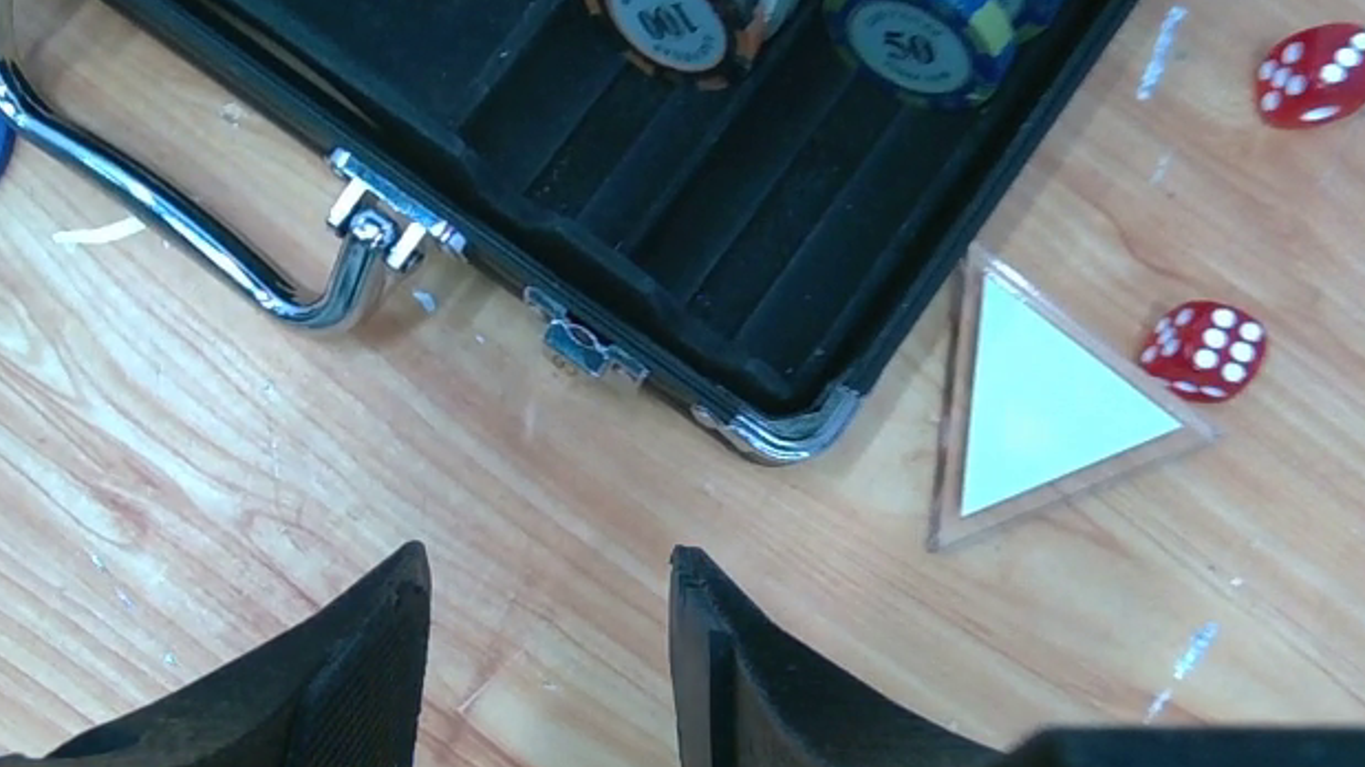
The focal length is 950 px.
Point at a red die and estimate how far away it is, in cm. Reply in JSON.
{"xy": [1207, 342], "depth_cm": 20.3}
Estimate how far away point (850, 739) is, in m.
0.076
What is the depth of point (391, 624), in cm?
11.0
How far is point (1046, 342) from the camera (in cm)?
21.3
